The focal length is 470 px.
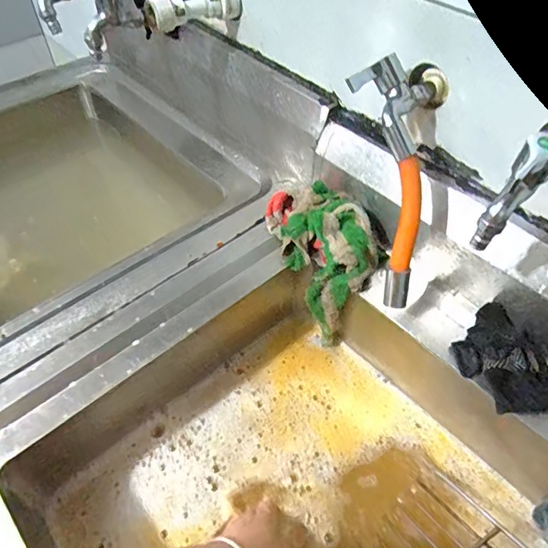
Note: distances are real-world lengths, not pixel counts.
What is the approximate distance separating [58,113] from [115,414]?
2.408 feet

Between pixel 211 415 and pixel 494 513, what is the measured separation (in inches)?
13.73

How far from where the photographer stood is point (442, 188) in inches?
20.94

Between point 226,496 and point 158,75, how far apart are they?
0.796 m

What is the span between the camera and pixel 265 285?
0.581m

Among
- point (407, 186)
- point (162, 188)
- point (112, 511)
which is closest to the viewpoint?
point (407, 186)

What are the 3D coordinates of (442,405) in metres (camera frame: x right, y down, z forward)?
(0.230, 0.180, 0.642)

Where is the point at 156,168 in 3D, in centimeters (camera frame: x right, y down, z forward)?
(-31.1, -27.9, 123.9)

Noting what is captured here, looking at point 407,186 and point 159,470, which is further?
point 159,470

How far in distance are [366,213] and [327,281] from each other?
9.7 cm

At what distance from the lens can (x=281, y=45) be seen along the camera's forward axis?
2.147ft

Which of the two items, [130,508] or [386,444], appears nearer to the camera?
[130,508]

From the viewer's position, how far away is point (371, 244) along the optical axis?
0.561 metres

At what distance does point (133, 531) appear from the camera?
1.653ft

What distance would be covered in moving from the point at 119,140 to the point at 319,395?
825mm

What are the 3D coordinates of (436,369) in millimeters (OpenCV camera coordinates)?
(224, 131, 648)

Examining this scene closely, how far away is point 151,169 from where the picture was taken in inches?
48.62

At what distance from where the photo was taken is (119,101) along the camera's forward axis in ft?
3.447

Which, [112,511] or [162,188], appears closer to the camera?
[112,511]

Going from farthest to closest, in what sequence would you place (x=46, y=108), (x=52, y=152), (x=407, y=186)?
1. (x=52, y=152)
2. (x=46, y=108)
3. (x=407, y=186)

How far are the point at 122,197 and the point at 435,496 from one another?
3.475ft

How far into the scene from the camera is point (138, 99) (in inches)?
42.12

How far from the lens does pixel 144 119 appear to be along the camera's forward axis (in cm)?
110.6
